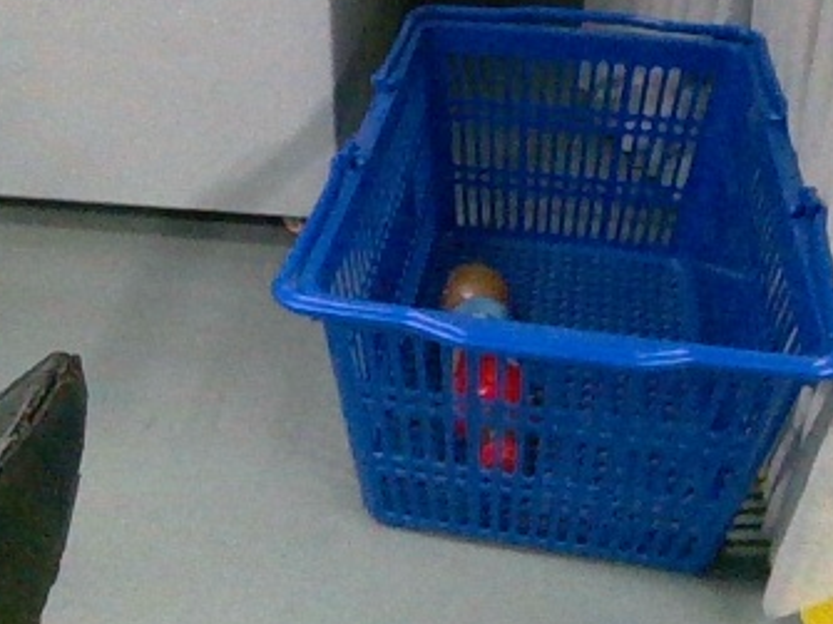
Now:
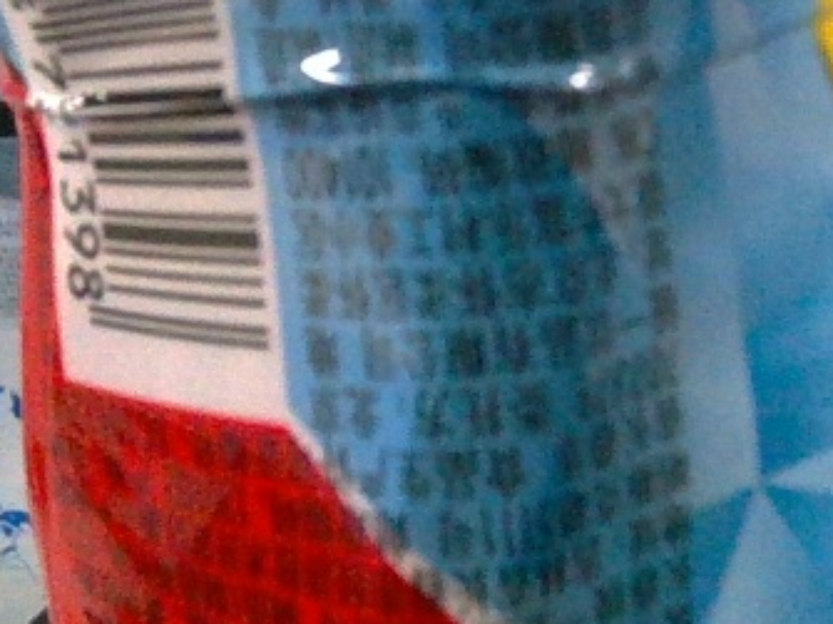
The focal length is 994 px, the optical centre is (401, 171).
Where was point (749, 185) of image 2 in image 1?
out of view
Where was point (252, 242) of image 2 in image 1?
out of view
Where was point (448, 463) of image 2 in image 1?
out of view
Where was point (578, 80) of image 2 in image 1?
out of view
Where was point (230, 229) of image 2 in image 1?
out of view
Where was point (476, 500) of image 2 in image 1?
out of view
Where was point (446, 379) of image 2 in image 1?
out of view
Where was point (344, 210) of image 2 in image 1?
out of view
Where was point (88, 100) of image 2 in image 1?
out of view
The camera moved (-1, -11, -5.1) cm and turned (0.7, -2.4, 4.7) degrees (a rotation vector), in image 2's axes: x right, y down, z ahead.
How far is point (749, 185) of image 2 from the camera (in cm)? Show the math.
Same point in image 1: out of view, so can't triangulate
Depth by eye ≈ 6.4 cm
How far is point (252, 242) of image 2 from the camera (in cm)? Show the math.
Same point in image 1: out of view, so can't triangulate
Depth by eye ≈ 6.2 cm
